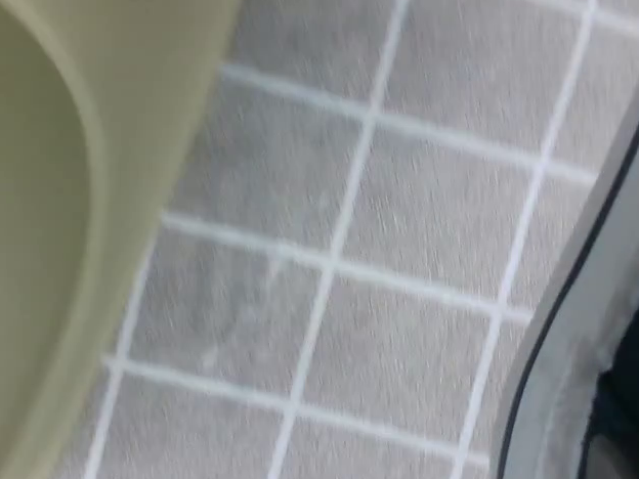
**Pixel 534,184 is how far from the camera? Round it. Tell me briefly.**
Estimated at 25 centimetres.

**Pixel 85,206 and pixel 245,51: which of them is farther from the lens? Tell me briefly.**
Pixel 245,51 is deeper.

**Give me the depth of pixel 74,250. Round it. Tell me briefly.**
That's 21 centimetres.

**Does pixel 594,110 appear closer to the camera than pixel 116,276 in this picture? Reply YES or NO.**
NO.

